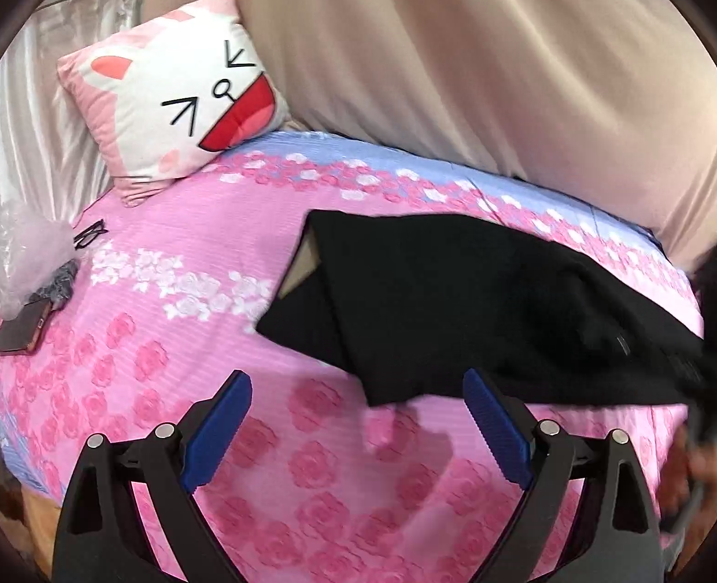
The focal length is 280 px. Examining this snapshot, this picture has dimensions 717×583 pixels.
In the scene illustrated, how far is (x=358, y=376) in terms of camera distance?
0.199 metres

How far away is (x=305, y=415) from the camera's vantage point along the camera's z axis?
0.178 metres

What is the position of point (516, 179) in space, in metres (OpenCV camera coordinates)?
(0.327, -0.231, 0.492)

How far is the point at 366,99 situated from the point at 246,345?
1.486 feet

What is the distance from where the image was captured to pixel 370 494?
0.475 ft

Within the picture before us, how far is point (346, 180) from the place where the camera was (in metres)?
0.405

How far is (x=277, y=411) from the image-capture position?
177 millimetres

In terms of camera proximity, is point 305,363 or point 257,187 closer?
point 305,363

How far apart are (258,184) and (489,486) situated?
44.2 cm

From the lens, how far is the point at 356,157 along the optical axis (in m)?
0.466

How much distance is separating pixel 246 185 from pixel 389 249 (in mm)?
248

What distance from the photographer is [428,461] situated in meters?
0.162

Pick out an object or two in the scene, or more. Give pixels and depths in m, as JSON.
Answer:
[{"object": "bed", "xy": [140, 359], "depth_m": 0.180}, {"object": "black pants", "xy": [473, 304], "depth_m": 0.247}, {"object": "pillow", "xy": [173, 105], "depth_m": 0.292}]

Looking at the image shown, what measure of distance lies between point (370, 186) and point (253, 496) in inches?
15.51

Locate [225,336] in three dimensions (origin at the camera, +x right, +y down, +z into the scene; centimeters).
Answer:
(-10.6, 3.6, 20.9)

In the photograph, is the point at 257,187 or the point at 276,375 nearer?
the point at 276,375

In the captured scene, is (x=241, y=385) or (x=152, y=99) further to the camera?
(x=152, y=99)

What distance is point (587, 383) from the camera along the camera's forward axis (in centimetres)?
19.6
